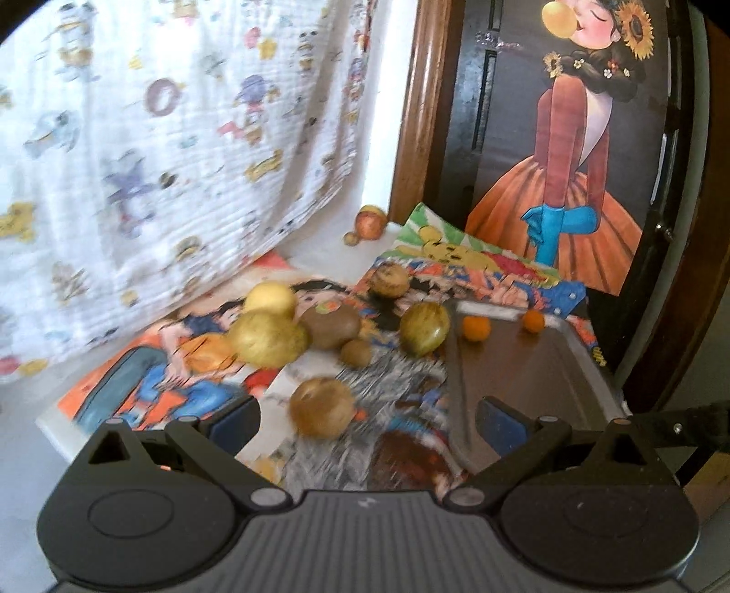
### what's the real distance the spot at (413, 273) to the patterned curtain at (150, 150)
roughly 43.4 cm

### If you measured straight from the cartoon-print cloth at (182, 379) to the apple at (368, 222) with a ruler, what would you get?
roughly 50.3 cm

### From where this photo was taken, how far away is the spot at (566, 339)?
roughly 41.5 cm

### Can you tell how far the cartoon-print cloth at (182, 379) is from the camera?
roughly 26.3 cm

